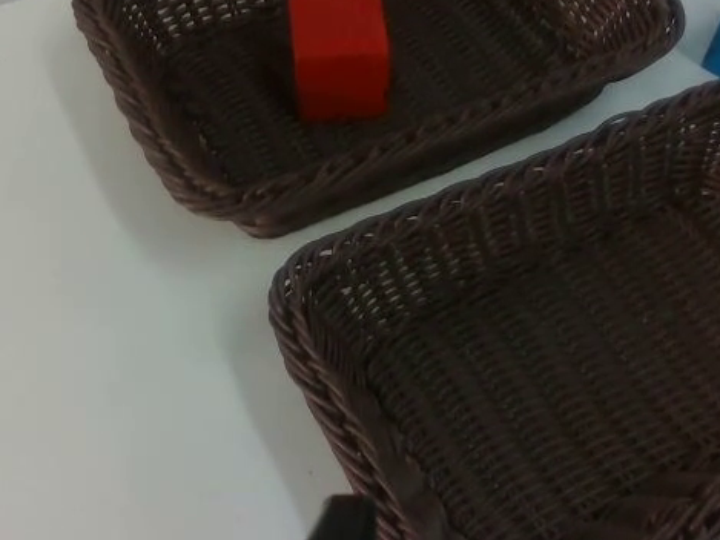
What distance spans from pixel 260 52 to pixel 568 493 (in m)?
0.305

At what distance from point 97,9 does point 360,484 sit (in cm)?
28.5

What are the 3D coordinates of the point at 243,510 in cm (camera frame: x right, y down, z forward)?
(-5.3, 11.0, 42.9)

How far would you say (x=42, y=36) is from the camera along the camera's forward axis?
0.585 m

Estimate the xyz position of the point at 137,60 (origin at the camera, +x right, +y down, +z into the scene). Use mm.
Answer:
(-115, -108, 499)

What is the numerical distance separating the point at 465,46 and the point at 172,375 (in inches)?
10.19

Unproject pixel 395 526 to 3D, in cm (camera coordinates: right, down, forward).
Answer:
(1.4, 10.0, 36.2)

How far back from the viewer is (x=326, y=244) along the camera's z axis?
0.432 metres

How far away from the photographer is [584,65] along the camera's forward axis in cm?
48.7

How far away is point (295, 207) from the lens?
1.463 ft

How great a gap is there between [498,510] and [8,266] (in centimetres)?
27.9

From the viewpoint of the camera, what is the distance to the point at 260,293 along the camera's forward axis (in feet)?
1.608

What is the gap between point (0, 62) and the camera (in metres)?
0.573

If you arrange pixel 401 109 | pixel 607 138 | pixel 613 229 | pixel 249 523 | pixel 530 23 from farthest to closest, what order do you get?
pixel 530 23, pixel 401 109, pixel 613 229, pixel 607 138, pixel 249 523

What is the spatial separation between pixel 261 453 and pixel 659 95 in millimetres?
320

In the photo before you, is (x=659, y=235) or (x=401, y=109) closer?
(x=659, y=235)

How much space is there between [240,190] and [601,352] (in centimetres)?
19.1

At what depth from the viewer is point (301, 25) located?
19.50 inches

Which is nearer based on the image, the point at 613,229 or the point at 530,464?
the point at 530,464

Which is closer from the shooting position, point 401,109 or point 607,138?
point 607,138

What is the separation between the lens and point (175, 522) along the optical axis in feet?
1.397

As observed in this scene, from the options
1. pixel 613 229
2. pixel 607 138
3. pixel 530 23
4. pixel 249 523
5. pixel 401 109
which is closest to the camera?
pixel 249 523

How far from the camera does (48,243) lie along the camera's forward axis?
1.659ft
